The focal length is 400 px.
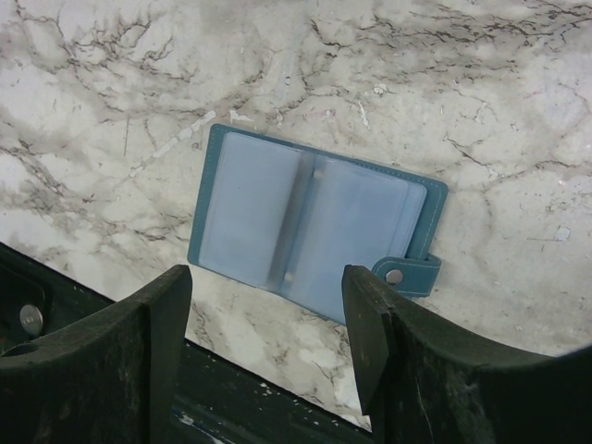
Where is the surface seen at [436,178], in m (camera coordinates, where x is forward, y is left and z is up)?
(0.239, -0.083, 0.026)

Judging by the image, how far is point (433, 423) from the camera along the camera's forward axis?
6.5cm

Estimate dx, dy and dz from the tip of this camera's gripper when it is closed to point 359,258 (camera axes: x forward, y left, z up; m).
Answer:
(0.096, -0.049, -0.003)

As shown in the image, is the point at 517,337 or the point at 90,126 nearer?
the point at 517,337

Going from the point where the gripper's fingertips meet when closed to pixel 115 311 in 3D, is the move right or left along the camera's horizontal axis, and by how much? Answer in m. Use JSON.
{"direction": "left", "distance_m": 0.034}

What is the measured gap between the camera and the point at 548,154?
21.8 centimetres

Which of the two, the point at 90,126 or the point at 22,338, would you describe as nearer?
the point at 90,126

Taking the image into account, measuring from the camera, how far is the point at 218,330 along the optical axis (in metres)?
0.30

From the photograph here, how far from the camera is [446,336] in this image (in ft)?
0.27

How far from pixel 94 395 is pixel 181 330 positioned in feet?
0.20

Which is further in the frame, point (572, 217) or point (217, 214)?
point (217, 214)

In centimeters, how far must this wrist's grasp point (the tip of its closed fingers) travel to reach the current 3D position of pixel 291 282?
12.1

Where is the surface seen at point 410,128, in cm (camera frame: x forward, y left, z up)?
(24.1, -6.8, 5.6)

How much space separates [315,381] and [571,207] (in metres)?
0.19

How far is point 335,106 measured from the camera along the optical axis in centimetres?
25.5

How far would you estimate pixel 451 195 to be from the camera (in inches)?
9.33

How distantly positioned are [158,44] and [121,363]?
0.900 feet

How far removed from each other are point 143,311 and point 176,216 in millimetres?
217

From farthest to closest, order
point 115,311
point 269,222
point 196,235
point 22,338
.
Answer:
point 22,338
point 196,235
point 269,222
point 115,311

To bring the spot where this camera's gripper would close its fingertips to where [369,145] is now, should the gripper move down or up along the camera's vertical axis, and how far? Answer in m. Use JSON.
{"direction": "up", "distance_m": 0.067}

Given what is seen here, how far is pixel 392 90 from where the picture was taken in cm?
24.2

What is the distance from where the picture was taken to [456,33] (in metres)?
0.23

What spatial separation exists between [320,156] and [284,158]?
2.3 cm

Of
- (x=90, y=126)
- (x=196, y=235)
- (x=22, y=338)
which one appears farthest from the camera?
(x=22, y=338)

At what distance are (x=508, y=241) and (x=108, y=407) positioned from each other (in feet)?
0.72

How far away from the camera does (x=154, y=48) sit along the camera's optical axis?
29.6 cm

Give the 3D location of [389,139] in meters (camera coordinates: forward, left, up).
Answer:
(0.246, -0.057, 0.050)
